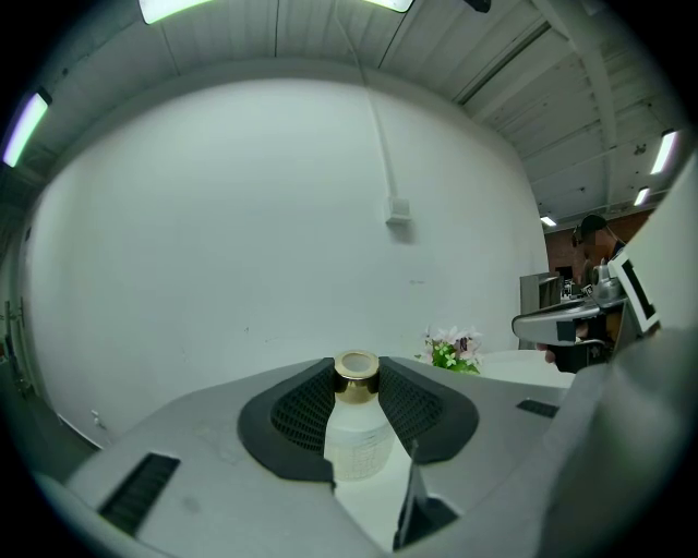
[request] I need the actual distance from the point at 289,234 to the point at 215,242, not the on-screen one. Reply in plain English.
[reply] A string stretched from the point at 289,234 to the point at 215,242 would measure 23.2 centimetres.
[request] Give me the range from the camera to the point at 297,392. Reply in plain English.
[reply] The point at 297,392 has a depth from the camera of 6.9 centimetres.
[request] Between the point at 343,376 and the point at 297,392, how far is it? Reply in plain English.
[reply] Measured point to point, the point at 297,392 and the point at 343,376 are 3.5 centimetres apart.
